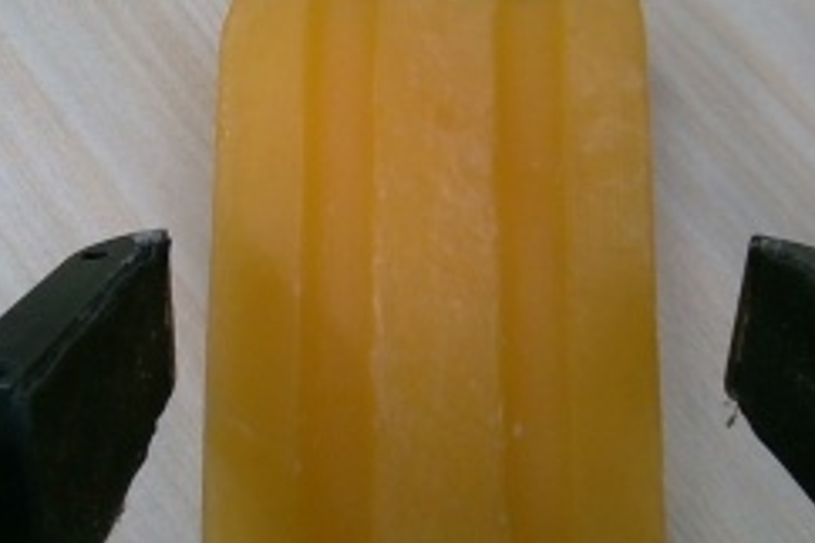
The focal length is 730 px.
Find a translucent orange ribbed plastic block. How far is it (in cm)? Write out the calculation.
Position in the image: (436, 446)
Edge pixels: (213, 296), (651, 296)
Size in the image = 651 - 213 = 438 px
True size ~ 6.9 cm
Distance = focal length * true size / size in the image = 730 * 6.9 / 438 = 11.5 cm
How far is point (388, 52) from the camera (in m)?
0.119
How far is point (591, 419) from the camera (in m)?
0.112
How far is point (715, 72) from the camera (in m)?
0.150
